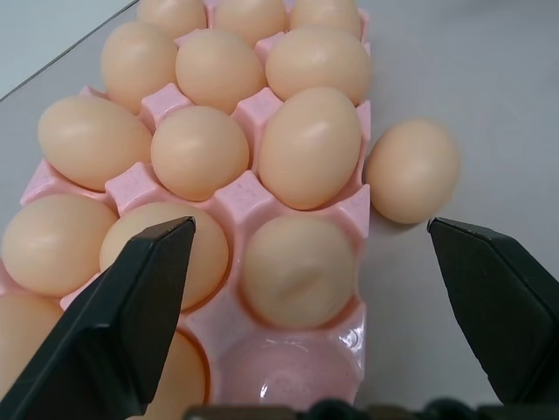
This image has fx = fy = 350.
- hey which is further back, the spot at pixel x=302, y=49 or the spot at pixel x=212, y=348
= spot at pixel x=302, y=49
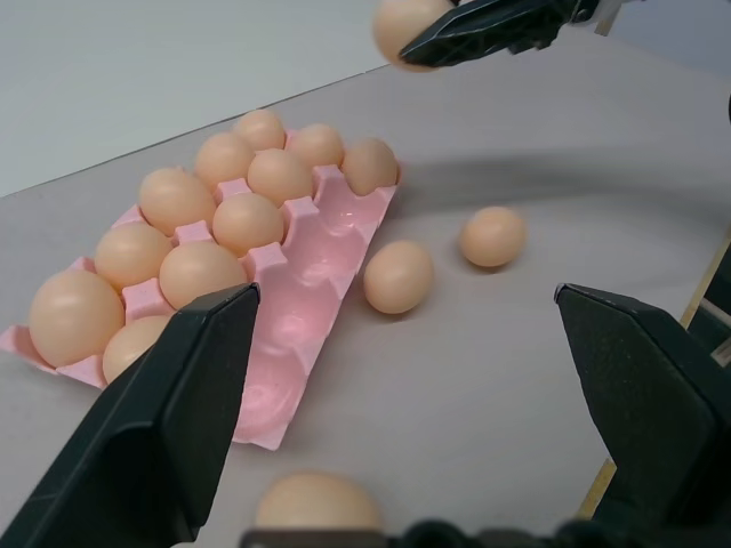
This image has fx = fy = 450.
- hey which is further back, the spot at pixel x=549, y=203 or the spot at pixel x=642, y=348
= spot at pixel x=549, y=203
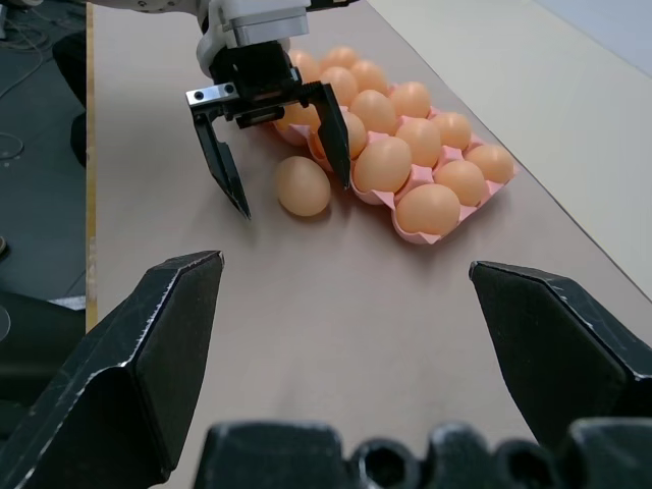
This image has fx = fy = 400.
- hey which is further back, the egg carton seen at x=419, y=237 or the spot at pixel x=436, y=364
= egg carton seen at x=419, y=237
